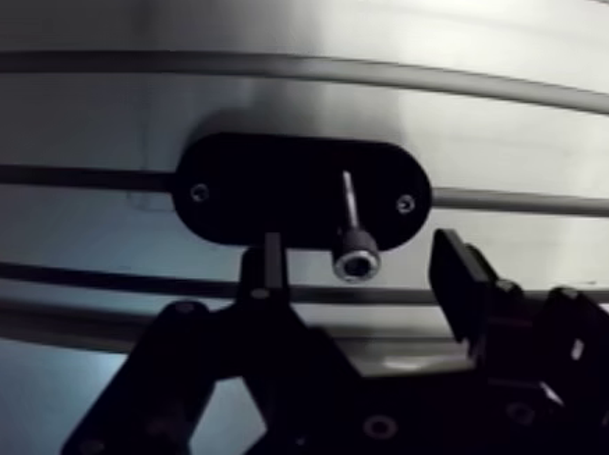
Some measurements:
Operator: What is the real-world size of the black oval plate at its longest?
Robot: Around 0.104 meters, longest side.
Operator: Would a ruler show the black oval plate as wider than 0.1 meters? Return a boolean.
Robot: false
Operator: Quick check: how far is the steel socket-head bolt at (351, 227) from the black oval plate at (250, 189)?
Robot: Somewhere around 0.045 meters.
